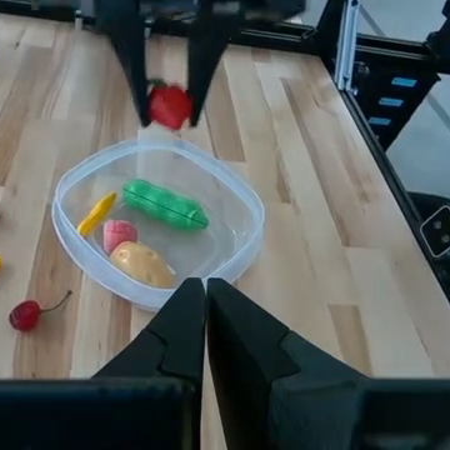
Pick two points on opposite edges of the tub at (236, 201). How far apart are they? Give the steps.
Actual span ≈ 20.6 cm
Edge pixels: (66, 252), (249, 185)
Apparent span = √((249 - 66)² + (252 - 185)²) = 195 px
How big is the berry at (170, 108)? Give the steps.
Actual span ≈ 2.9 cm
Edge pixels: (170, 85), (170, 128)
Apparent span = 128 - 85 = 43 px
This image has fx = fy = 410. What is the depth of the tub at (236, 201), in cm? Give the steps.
Depth = focal length · actual span / apparent span = 410 · 20.6 / 195 = 43.3 cm
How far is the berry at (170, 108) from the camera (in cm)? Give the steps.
Depth = focal length · actual span / apparent span = 410 · 2.9 / 43 = 27.7 cm
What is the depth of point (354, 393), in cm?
3.8
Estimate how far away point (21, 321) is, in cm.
31.4
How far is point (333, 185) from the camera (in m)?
0.493
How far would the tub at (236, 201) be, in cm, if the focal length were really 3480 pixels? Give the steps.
Depth = focal length · actual span / apparent span = 3480 · 20.6 / 195 = 367.6 cm
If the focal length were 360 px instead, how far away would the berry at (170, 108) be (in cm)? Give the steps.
Depth = focal length · actual span / apparent span = 360 · 2.9 / 43 = 24.3 cm
